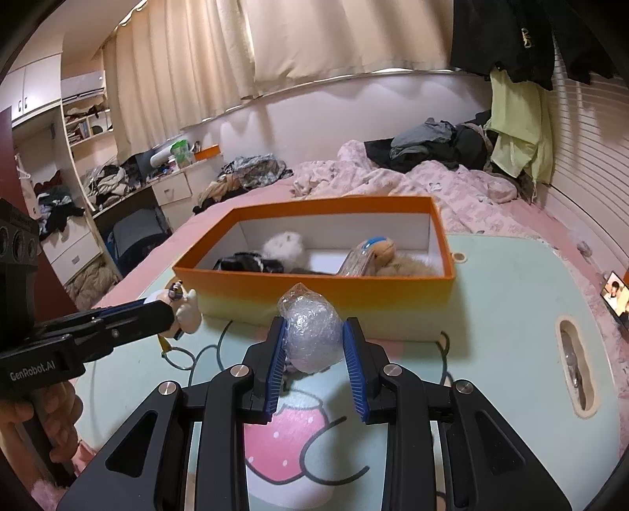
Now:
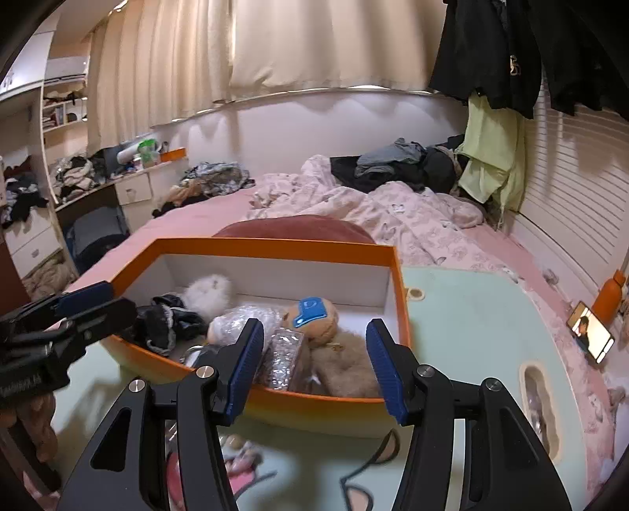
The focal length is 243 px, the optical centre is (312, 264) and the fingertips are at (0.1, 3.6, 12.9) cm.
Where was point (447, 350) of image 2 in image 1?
[488, 303]
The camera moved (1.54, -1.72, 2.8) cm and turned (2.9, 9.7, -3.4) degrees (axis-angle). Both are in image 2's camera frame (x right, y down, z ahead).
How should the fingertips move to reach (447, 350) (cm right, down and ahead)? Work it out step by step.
Match in image 1: (488, 303)
Lens distortion: too large to triangulate
Estimated depth ≈ 16.8 cm
Right of the camera ≈ 11.1 cm
Down from the camera ≈ 7.1 cm
From the fingertips = (right, down, depth) - fingertips = (11.1, 7.1, 16.8) - (0.1, 3.6, 12.9) = (11.0, 3.5, 3.9) cm
Between the fingers? no
